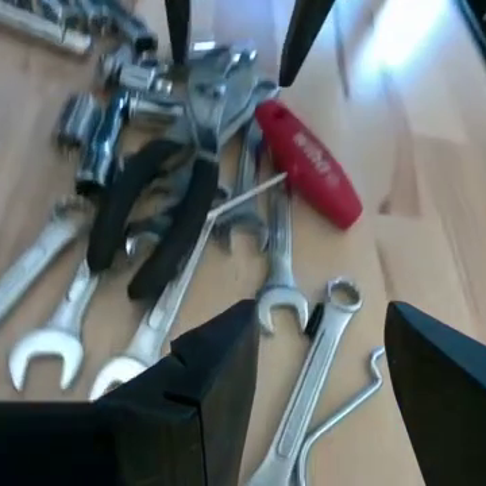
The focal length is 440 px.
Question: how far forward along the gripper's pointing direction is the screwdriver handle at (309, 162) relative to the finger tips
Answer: 11.9 cm

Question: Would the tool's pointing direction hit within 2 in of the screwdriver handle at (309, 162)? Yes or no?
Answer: yes

